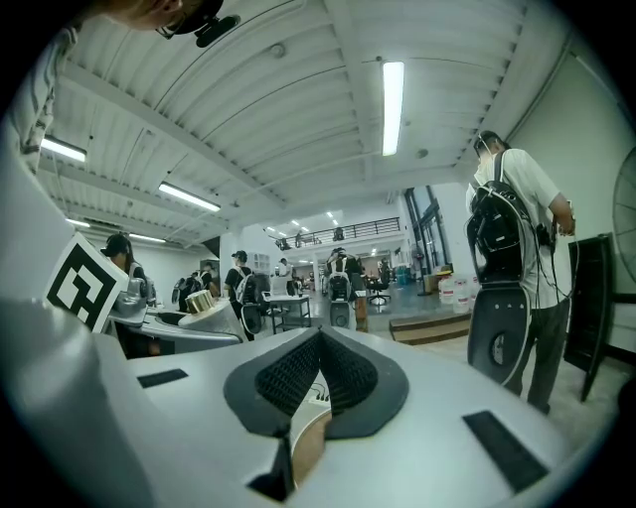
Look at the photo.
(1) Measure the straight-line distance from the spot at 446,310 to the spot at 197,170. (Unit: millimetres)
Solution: 4674 mm
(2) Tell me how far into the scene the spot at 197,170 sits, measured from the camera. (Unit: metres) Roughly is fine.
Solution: 1.76 m
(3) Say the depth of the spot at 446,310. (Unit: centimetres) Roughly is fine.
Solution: 204 cm
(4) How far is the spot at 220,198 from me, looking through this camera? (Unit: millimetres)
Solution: 2650 mm
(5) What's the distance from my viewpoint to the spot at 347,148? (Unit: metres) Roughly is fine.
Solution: 1.90 m
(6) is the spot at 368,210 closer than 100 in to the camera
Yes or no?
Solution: No
